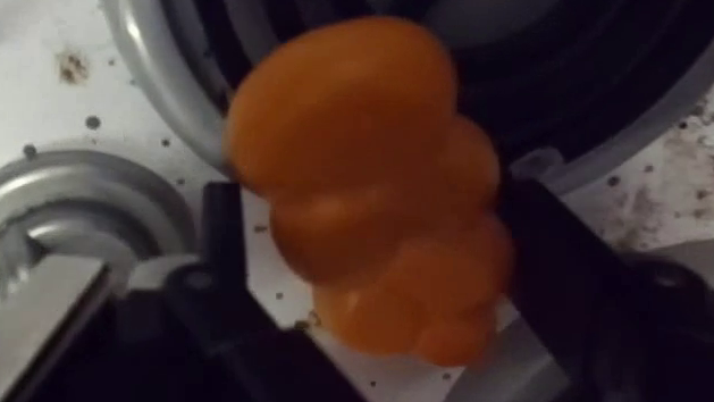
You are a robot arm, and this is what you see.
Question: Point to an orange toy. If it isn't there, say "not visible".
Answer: 370,173

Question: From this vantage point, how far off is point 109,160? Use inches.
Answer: 7.1 inches

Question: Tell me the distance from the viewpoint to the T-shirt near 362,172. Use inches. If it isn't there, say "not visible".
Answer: not visible

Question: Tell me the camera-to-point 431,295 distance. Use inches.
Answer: 5.9 inches

